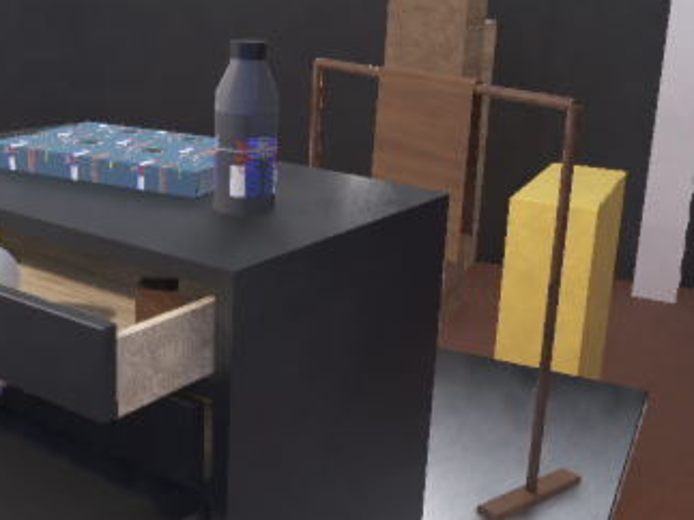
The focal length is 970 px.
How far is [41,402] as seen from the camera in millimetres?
755

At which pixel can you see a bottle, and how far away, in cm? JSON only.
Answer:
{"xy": [246, 132], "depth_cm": 75.4}

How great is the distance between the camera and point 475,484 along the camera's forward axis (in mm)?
1231

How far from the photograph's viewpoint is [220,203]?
0.78m

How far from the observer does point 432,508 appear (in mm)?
1171

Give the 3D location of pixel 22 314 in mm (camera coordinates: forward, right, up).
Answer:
(611, -207, -35)

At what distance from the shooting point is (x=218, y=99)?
75.9cm

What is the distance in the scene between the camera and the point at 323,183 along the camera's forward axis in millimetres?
898

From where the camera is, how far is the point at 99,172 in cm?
84.9

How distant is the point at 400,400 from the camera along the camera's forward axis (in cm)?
88.7

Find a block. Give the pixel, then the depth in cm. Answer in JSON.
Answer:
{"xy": [155, 297], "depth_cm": 73.2}

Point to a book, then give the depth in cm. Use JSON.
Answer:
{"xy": [114, 157], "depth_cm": 85.1}
